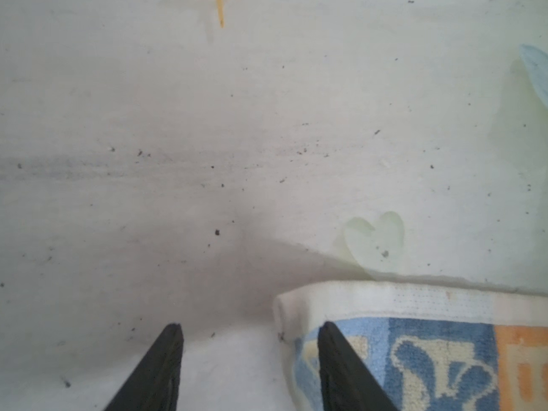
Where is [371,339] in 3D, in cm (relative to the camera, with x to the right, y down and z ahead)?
(4.3, 5.6, 14.0)

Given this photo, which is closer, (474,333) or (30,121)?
(30,121)

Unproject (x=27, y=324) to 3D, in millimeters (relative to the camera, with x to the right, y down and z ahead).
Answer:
(-87, 39, 97)

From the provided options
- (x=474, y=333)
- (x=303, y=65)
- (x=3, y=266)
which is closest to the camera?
(x=3, y=266)

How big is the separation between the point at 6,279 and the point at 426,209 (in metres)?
0.183

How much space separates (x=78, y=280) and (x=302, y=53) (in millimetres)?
133

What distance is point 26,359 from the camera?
9.7 cm

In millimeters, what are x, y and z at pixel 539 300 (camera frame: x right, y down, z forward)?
(145, 47, 175)

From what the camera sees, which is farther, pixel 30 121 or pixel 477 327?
pixel 477 327

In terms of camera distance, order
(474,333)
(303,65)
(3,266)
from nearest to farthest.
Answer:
(3,266), (303,65), (474,333)

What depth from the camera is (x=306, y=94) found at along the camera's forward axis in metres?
0.135

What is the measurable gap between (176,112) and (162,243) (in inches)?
2.02

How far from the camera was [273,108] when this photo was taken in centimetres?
12.9

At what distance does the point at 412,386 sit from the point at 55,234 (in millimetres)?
166

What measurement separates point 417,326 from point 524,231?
87mm

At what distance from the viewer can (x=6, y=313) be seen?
9.5 cm

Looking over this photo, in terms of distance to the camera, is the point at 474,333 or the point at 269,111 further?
the point at 474,333

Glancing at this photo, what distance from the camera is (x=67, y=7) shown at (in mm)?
103

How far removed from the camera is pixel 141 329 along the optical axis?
109mm

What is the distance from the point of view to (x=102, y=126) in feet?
0.349

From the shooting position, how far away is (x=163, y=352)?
0.080 m

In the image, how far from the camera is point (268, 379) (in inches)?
4.89

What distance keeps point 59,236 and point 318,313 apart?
0.106m
